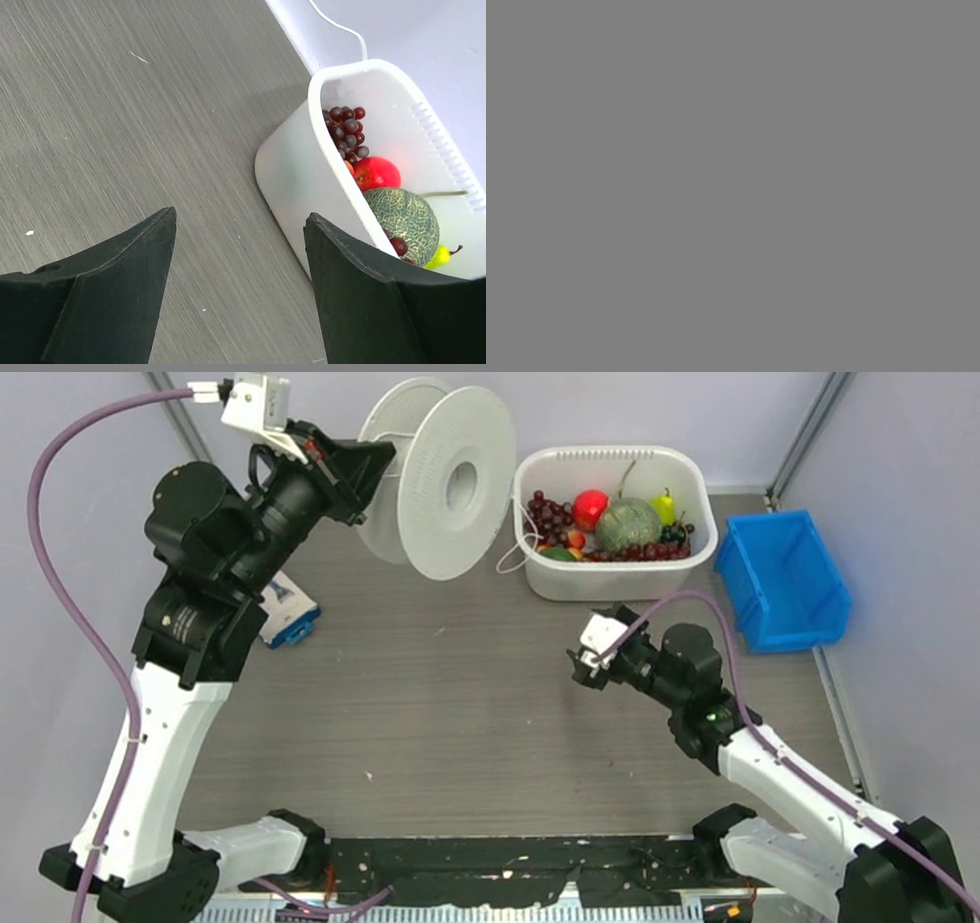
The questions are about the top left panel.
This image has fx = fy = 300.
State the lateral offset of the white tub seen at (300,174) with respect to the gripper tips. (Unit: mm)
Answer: right: 61 mm
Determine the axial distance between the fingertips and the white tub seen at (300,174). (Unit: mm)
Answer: 125 mm
